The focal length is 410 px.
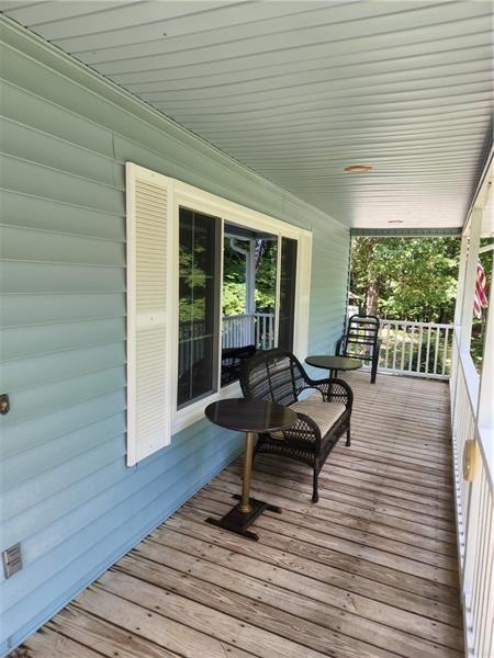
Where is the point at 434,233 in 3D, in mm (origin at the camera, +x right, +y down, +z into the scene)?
(3250, -1668, 7086)

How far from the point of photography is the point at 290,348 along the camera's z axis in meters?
5.15

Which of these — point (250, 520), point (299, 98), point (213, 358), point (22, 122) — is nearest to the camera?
point (22, 122)

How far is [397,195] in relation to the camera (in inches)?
174

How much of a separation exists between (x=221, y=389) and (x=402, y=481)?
67.0 inches

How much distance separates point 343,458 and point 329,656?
82.9 inches

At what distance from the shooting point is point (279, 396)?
378 cm

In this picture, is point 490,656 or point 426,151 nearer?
point 490,656

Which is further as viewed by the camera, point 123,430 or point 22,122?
point 123,430

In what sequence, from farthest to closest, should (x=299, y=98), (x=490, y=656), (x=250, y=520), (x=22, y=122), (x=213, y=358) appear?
(x=213, y=358), (x=250, y=520), (x=299, y=98), (x=22, y=122), (x=490, y=656)

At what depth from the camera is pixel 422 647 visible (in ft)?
6.06

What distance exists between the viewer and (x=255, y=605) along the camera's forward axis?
2059 mm

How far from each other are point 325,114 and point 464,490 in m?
2.44

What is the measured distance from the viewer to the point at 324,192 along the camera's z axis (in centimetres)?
443

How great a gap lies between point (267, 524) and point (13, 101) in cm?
269

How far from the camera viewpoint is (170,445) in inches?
107

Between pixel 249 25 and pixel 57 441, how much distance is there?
1886mm

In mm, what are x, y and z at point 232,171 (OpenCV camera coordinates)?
(-120, -1276, 3305)

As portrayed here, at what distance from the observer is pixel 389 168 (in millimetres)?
3307

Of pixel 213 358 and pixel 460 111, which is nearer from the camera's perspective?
pixel 460 111

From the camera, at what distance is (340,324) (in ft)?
25.4

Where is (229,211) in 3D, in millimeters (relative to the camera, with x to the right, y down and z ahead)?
(-137, -948, 3277)

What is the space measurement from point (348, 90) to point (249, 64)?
52cm
